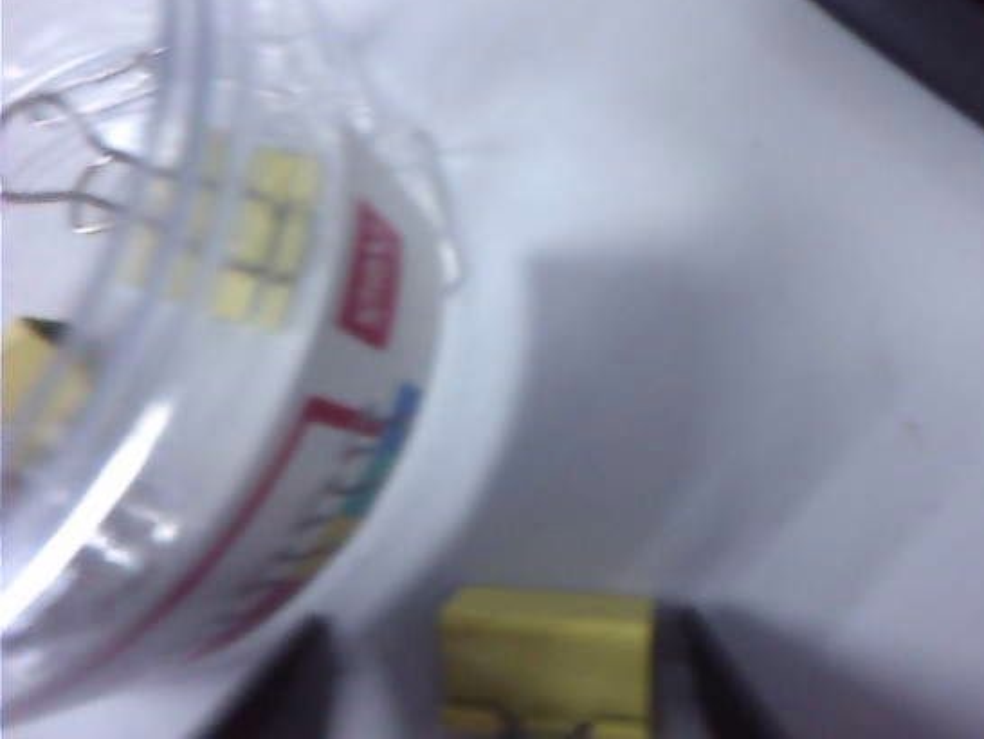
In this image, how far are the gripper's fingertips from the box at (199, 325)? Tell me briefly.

Measured at the fingertips, my distance to the box at (199, 325) is 5.3 centimeters.

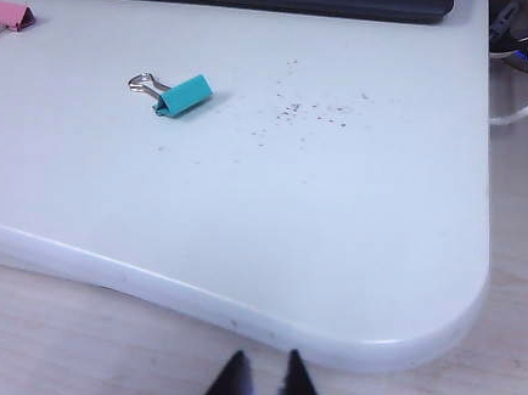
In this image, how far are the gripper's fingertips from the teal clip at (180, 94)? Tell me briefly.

Measured at the fingertips, my distance to the teal clip at (180, 94) is 19.8 centimeters.

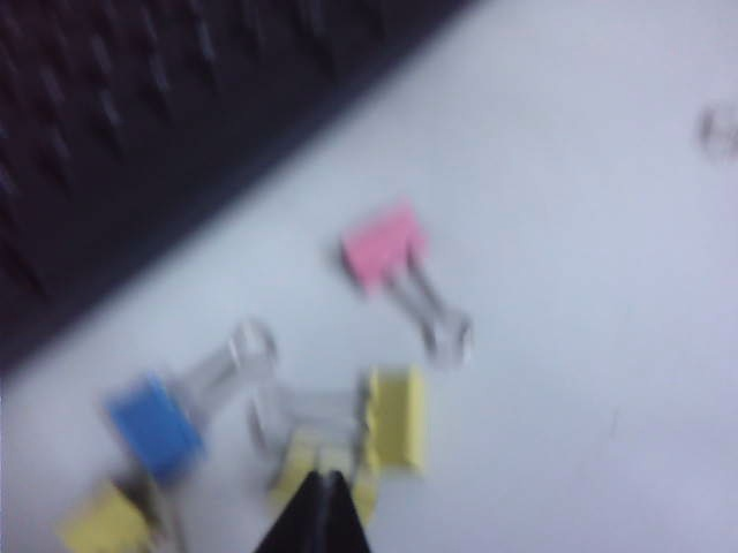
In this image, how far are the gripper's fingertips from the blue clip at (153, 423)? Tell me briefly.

Measured at the fingertips, my distance to the blue clip at (153, 423) is 7.5 centimeters.

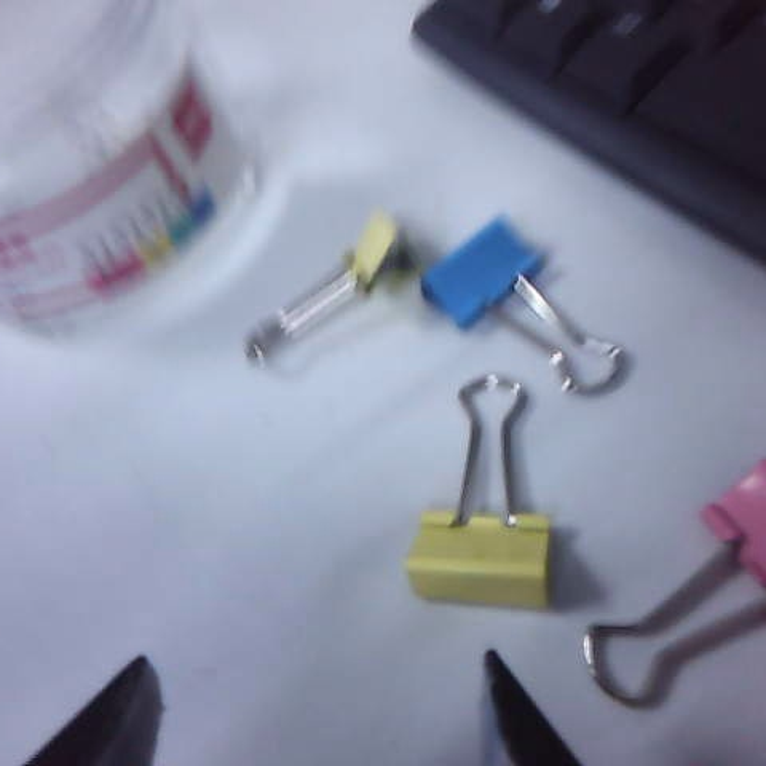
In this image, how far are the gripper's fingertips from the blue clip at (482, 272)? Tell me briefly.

Measured at the fingertips, my distance to the blue clip at (482, 272) is 10.2 centimeters.

